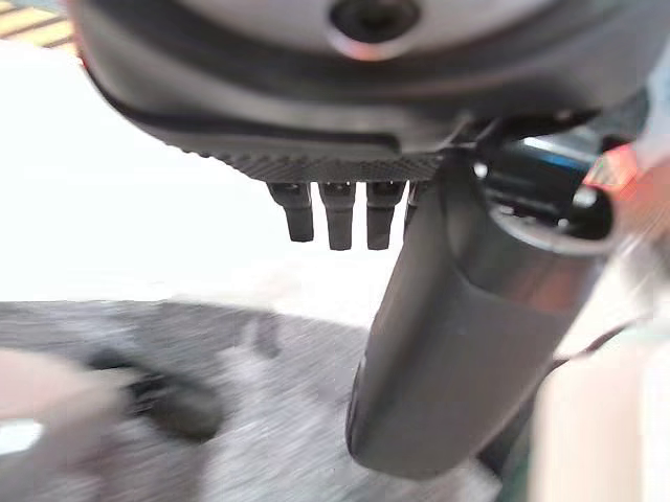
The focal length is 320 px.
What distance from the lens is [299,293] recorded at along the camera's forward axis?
1.780ft

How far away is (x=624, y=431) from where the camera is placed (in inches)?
4.96

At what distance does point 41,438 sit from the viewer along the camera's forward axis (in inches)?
7.41

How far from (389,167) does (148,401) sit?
0.436 m

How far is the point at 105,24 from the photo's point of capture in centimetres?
4.2

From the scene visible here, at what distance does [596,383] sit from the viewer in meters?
0.140

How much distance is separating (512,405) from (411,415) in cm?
2.2

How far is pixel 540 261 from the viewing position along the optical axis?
4.7cm

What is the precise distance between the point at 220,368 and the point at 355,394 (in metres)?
0.421

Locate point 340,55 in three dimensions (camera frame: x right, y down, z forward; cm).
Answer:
(-0.1, -2.8, 4.3)

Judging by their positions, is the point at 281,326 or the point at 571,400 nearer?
the point at 571,400

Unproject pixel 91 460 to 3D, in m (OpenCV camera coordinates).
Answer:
(-0.301, 0.229, 0.363)

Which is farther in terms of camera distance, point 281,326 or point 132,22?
point 281,326

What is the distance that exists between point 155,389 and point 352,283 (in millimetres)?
341

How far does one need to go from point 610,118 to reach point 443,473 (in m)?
0.090

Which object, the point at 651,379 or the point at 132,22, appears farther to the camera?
the point at 651,379

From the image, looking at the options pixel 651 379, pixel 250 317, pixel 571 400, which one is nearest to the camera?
pixel 651 379

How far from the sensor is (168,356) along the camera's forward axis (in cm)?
42.8

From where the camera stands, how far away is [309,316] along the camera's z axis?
0.537 m

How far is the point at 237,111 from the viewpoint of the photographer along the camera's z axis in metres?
0.052

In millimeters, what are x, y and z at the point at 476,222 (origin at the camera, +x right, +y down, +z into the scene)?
(19, -6, 49)

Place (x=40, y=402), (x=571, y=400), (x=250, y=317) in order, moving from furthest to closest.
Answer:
(x=250, y=317)
(x=40, y=402)
(x=571, y=400)

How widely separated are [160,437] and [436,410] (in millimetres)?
456
